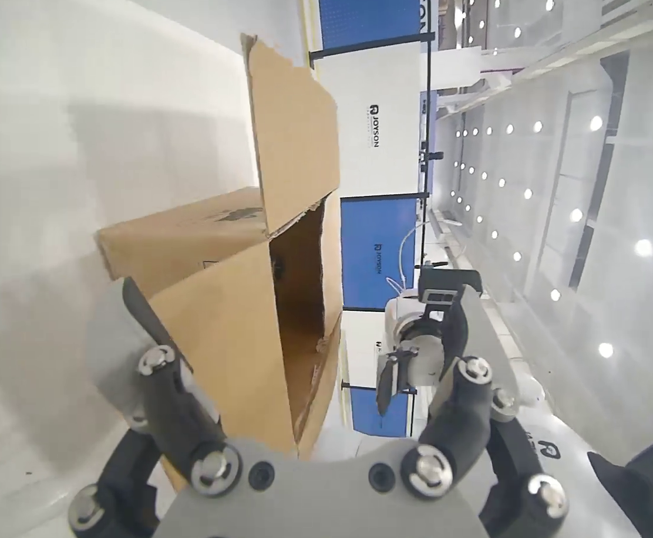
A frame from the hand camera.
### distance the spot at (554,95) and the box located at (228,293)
7204 mm.

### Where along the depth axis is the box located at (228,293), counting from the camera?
173 mm.

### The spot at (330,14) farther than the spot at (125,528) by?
2470 mm.

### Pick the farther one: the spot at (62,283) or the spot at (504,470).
The spot at (62,283).

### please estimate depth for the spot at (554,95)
5010 mm.

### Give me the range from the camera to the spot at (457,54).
4881 mm.

